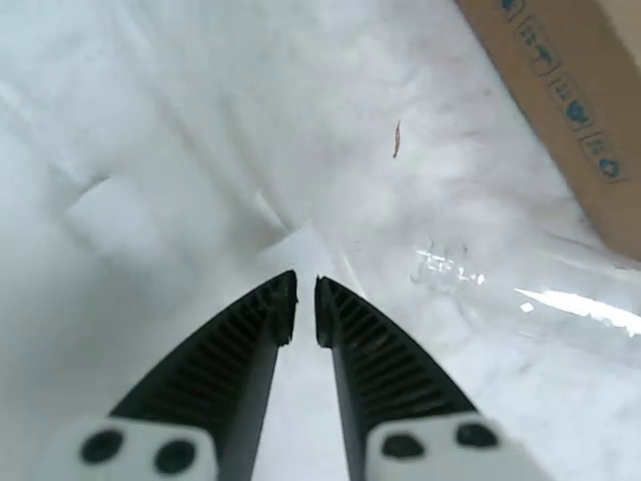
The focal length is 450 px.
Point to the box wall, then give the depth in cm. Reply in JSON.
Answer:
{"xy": [571, 91], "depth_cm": 15.5}

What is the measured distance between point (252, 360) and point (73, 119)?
0.122 metres

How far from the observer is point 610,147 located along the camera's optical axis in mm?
155

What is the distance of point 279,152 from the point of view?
0.577ft

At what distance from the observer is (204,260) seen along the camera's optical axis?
17.0 cm

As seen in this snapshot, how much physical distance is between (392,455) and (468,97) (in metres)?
0.155

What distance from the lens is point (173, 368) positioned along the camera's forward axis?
0.316 ft

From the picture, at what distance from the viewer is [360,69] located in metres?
0.181

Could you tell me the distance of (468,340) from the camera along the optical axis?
0.181 meters

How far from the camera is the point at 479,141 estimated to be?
18.7 cm

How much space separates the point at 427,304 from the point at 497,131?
3.03 inches

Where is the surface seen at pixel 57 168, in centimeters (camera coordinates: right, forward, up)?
(-9.9, 16.5, 2.6)

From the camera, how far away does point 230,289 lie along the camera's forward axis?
171 mm

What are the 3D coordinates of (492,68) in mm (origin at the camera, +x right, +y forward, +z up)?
(67, 188, 71)

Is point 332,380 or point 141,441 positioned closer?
point 141,441

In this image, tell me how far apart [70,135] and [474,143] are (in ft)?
0.512

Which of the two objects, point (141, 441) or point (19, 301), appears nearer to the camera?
point (141, 441)
